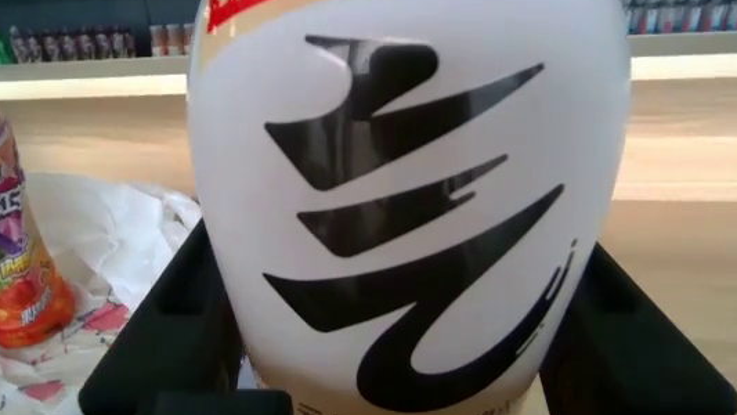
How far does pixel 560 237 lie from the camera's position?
0.067m

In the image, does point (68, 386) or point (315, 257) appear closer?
point (315, 257)

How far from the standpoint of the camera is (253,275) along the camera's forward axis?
7.1 centimetres

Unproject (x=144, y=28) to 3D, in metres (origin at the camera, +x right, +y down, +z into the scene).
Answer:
(-0.919, -0.734, 1.801)

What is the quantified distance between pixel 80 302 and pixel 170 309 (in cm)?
37.2

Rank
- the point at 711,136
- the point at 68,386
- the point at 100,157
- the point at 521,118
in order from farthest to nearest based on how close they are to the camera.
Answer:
1. the point at 100,157
2. the point at 711,136
3. the point at 68,386
4. the point at 521,118

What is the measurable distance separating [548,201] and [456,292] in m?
0.018

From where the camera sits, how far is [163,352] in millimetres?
72

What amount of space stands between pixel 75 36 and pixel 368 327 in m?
2.060

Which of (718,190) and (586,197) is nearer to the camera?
(586,197)

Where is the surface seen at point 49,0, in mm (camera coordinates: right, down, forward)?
(-1250, -810, 1696)

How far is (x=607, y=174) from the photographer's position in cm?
6.7

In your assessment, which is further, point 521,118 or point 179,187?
point 179,187

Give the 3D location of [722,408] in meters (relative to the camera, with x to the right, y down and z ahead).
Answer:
(0.049, 0.028, 0.067)

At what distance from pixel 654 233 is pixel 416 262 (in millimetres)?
484

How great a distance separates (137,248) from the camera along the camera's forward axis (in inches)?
15.49

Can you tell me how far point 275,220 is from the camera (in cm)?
6.3

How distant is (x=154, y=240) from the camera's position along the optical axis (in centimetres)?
39.0

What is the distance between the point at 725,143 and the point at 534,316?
0.520m

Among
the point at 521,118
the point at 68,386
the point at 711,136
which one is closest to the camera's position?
the point at 521,118

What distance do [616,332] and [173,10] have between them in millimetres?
2076

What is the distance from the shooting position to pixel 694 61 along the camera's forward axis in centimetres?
33.4

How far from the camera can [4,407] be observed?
0.973 feet
